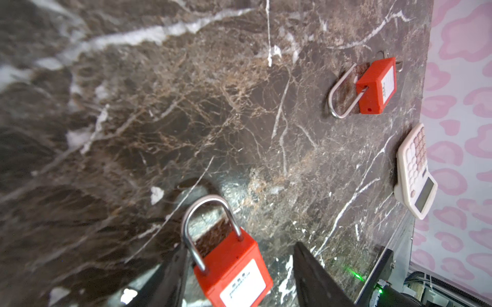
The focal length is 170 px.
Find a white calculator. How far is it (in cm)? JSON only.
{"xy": [416, 188], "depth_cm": 33.4}
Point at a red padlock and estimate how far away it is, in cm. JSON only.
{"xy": [231, 273], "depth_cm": 9.9}
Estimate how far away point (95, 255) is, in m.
0.078
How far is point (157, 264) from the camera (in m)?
0.095
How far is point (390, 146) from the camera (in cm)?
29.2
